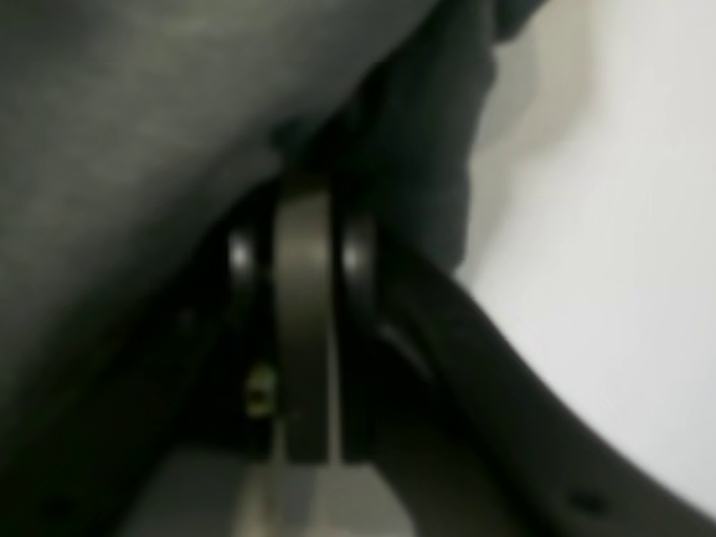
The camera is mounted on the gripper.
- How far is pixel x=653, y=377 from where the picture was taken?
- 13.1cm
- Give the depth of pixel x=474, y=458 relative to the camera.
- 6.6cm
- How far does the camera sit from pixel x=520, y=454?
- 6.4cm
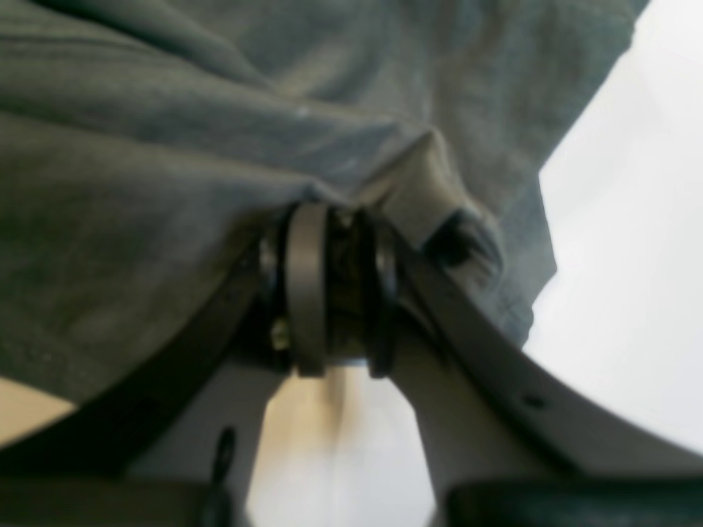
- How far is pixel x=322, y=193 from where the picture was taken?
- 11.2cm
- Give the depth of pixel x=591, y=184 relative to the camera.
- 15.1cm
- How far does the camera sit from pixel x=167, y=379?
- 6.1cm
